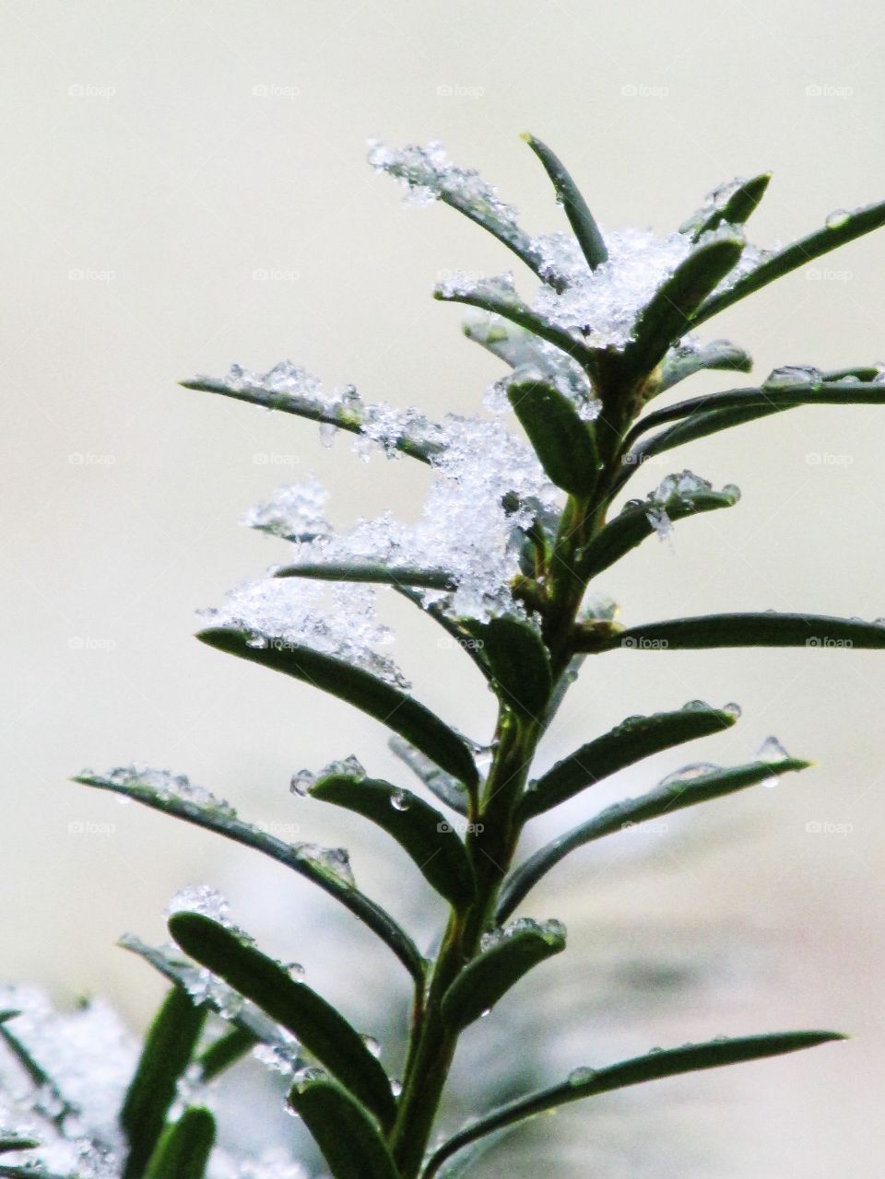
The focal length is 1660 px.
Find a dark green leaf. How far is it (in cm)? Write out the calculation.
Location: (281, 855)
Opposite edges: (83, 775), (422, 961)
Span in the image = √((422 - 83)² + (961 - 775)²) = 387 px
True span ≈ 2.2 cm
Depth = focal length × true span / span in the image = 1660 × 2.2 / 387 = 9.4 cm
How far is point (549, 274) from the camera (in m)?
0.10
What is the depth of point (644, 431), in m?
0.10
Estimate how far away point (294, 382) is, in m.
0.10
